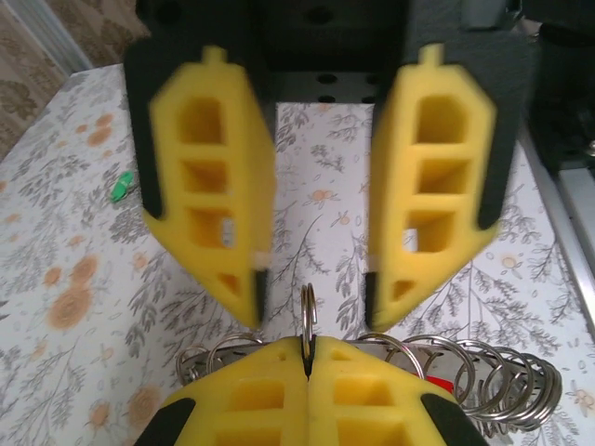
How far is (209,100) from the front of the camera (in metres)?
0.079

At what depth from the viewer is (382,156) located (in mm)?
86

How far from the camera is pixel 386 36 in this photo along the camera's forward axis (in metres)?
0.094

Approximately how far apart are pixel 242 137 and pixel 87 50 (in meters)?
0.833

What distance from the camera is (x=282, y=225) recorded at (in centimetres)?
34.7

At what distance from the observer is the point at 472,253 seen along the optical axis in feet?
0.267

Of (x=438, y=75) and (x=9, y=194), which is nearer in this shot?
(x=438, y=75)

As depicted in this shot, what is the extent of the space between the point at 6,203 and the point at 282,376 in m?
0.577

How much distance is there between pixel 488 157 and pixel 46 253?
0.468 meters

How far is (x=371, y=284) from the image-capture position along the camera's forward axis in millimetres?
87

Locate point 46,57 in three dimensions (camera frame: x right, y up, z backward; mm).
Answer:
(-489, 320, -688)

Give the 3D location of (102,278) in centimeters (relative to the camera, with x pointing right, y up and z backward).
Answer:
(-20.0, -5.5, -36.4)

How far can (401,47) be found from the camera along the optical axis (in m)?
0.077

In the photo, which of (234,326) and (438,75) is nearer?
(438,75)

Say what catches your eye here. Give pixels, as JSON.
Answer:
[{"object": "keyring", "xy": [307, 311]}]

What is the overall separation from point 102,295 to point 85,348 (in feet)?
0.168

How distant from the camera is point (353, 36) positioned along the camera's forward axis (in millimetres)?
95

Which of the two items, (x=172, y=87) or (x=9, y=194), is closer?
(x=172, y=87)
